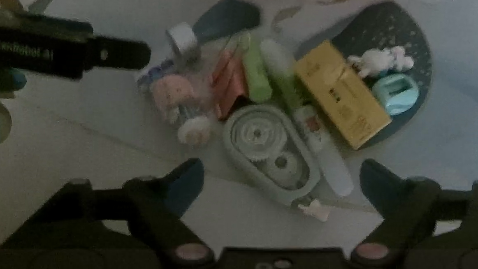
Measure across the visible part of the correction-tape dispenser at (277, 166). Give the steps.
Actual size ≈ 4.1 cm
Edge pixels: (257, 187), (303, 142)
Size in the image = √((303 − 257)² + (187 − 142)²) = 64 px
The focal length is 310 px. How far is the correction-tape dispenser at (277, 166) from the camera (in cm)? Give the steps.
Depth = focal length × actual size ÷ size in the image = 310 × 4.1 ÷ 64 = 19.9 cm
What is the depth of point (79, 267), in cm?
4.7
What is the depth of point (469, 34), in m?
0.274
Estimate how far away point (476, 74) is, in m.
0.241
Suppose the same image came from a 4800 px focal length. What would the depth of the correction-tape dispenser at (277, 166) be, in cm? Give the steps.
Depth = focal length × actual size ÷ size in the image = 4800 × 4.1 ÷ 64 = 307.5 cm
